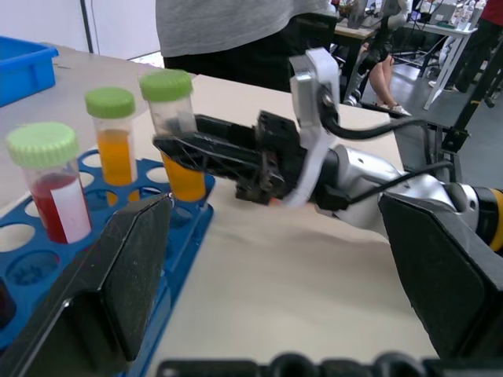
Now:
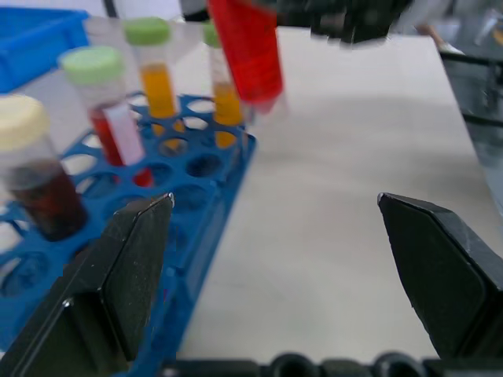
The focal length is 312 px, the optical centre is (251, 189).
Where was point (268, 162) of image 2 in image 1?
[223, 237]
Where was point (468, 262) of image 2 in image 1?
on the gripper
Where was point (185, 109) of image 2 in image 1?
[141, 177]
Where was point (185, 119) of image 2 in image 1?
[142, 188]
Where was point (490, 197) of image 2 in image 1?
hidden
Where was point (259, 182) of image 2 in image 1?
[212, 259]
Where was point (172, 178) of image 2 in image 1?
hidden
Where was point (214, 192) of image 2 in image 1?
[159, 285]
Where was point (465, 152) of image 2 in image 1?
hidden
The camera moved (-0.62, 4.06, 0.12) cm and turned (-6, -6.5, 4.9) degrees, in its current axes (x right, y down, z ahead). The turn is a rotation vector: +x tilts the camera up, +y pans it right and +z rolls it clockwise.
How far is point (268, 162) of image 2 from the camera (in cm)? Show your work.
Same point in image 1: (223, 237)
Lens distortion: small
Corrected for the turn = (223, 237) rotated by (6, 6.5, -4.9) degrees = (261, 205)
Shift in y = 205 - 162 = 43 px
Pixels from centre = 205 - 189 = 16 px
Depth = (focal length · move down - pixels from centre · move ahead) / shift = (312 · 4.06 - 16 · 0.12) / 43 = (1266.72 - 1.92) / 43 = 1264.8 / 43 = 29.4 cm
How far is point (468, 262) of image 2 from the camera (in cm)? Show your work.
Same point in image 1: it moves with the camera, so can't triangulate
Estimated depth ≈ 6.4 cm
